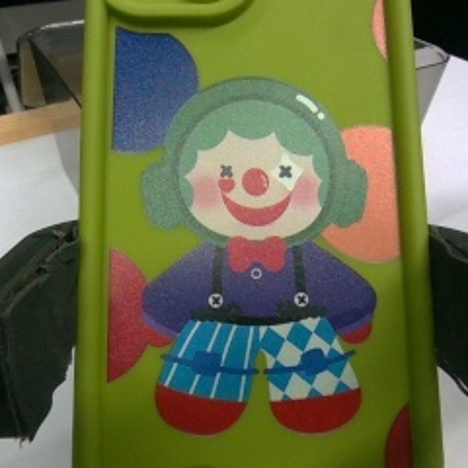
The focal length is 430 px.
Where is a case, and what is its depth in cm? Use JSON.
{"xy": [256, 242], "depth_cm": 8.5}
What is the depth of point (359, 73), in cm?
8.9
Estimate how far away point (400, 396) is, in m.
0.084
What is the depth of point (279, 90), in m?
0.089
